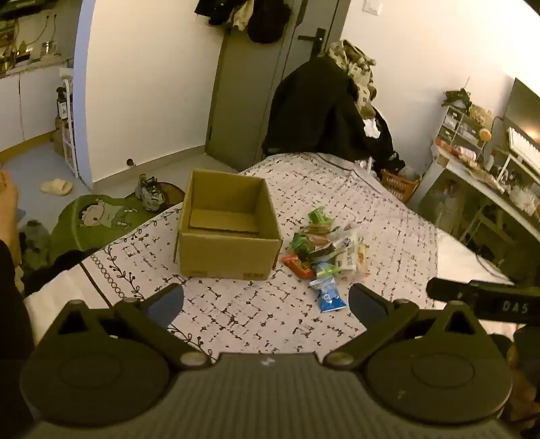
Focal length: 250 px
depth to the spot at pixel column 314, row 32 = 100.3 centimetres
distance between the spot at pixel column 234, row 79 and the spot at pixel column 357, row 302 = 161.0 centimetres
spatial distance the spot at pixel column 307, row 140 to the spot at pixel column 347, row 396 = 82.7 centimetres
